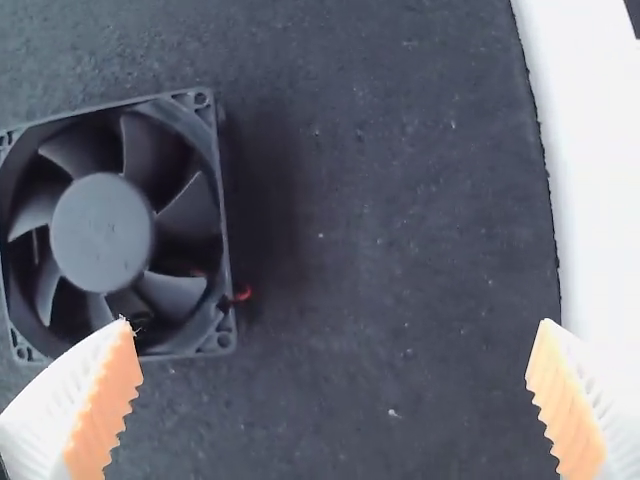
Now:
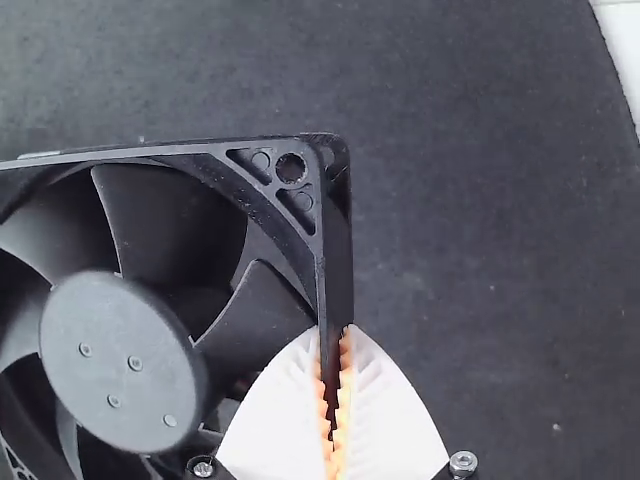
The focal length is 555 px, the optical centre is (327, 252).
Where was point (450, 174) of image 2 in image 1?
[285, 103]
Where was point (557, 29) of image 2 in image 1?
out of view
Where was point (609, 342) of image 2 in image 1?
[469, 317]
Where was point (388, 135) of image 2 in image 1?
[220, 56]
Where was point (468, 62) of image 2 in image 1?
out of view
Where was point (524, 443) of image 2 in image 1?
[358, 425]
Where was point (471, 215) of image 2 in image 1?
[304, 151]
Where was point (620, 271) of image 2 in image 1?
[488, 235]
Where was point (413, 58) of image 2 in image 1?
out of view
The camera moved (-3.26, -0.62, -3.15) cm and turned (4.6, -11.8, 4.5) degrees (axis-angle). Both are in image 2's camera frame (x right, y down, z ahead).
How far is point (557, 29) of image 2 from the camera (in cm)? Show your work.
In image 1: out of view, so can't triangulate
Depth by eye ≈ 23.2 cm
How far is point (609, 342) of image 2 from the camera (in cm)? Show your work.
In image 1: (469, 317)
Lens distortion: too large to triangulate
Depth by eye ≈ 23.4 cm
